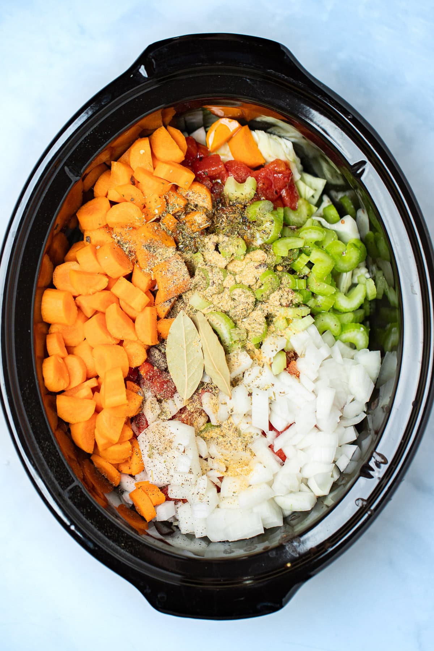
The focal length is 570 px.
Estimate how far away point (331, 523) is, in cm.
33.6
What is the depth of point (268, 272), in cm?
37.2
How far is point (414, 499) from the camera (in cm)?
39.9
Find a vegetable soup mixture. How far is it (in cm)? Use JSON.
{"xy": [213, 331], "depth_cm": 37.6}
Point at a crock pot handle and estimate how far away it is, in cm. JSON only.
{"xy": [219, 55], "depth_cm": 34.1}
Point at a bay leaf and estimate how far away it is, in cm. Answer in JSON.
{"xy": [184, 355], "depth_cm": 36.4}
